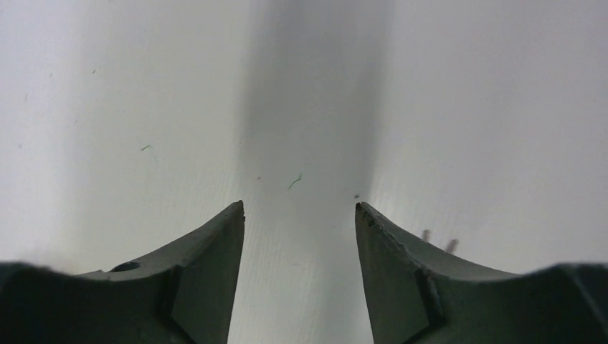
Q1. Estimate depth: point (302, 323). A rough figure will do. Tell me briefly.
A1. The distance from the camera to point (302, 323) is 28 cm.

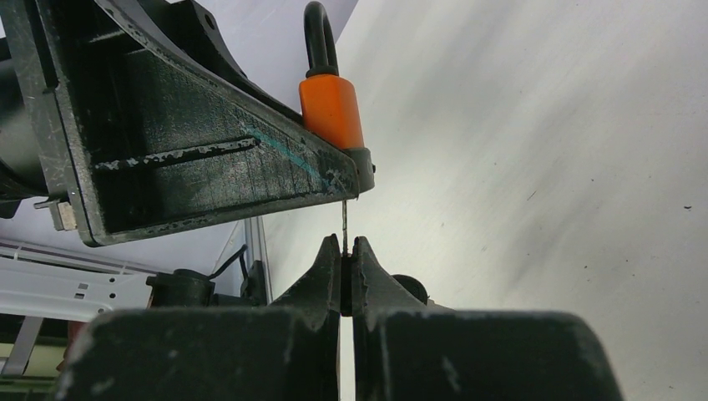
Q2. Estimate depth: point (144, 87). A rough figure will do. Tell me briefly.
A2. The distance from the camera to point (144, 87) is 12 cm.

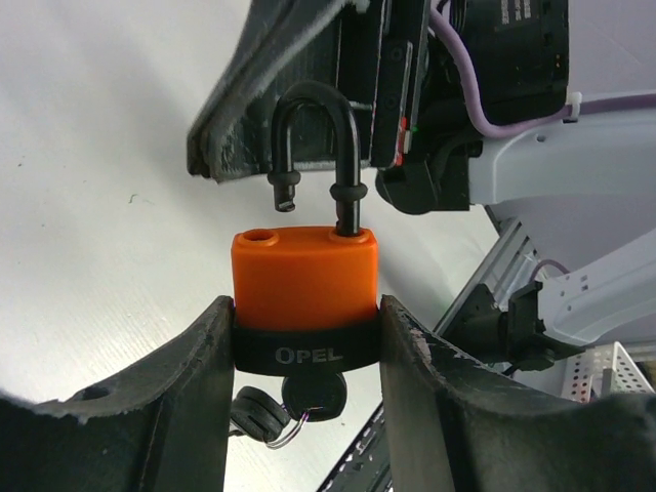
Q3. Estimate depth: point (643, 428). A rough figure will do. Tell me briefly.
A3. The distance from the camera to point (643, 428) is 3 cm.

